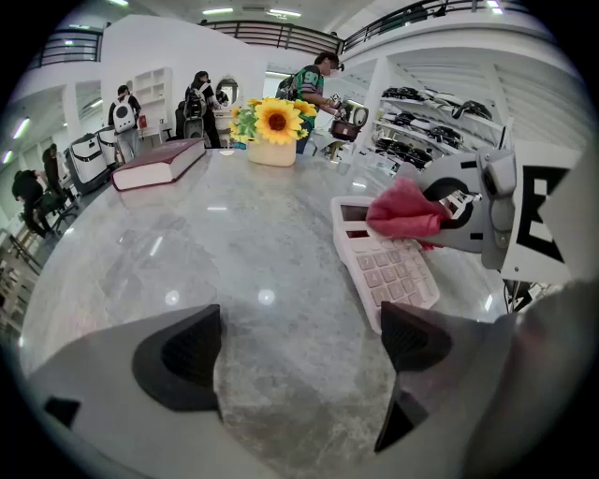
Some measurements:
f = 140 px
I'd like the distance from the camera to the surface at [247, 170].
About 280 mm
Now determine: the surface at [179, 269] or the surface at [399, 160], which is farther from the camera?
The surface at [399, 160]
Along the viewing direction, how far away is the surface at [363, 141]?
About 2071 mm
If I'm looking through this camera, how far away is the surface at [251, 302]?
About 105 mm
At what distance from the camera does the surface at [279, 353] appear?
About 83 mm
